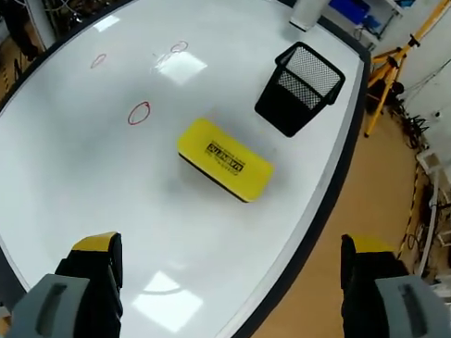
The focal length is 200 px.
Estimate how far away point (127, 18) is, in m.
0.32
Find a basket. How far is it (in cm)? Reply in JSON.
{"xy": [306, 83], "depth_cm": 18.7}
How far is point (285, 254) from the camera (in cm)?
21.4
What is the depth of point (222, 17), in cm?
36.1
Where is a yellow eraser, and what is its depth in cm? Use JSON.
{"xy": [209, 148], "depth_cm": 21.7}
